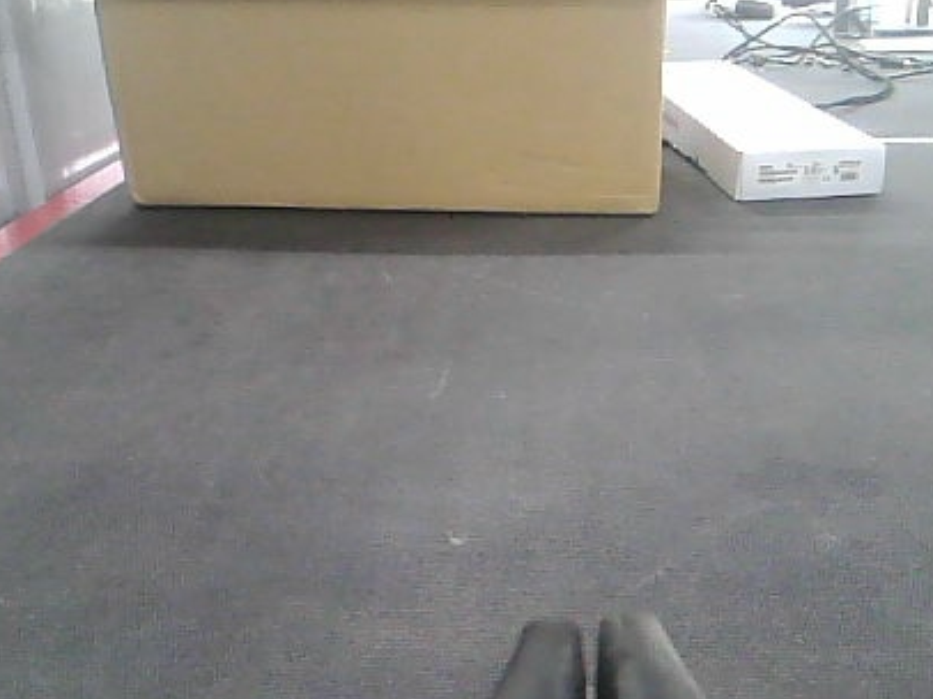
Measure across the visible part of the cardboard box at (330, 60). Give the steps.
Physical size ≈ 44.8 cm
Edges: (106, 60), (660, 60)
Size in pixels = 660 − 106 = 554 px
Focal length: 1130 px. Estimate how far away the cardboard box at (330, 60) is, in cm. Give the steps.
Depth = focal length × physical size / size in pixels = 1130 × 44.8 / 554 = 91.4 cm
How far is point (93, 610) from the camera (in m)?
0.43
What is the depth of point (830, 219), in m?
0.97
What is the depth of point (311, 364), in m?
0.66
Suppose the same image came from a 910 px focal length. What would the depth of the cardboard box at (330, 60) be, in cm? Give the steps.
Depth = focal length × physical size / size in pixels = 910 × 44.8 / 554 = 73.6 cm
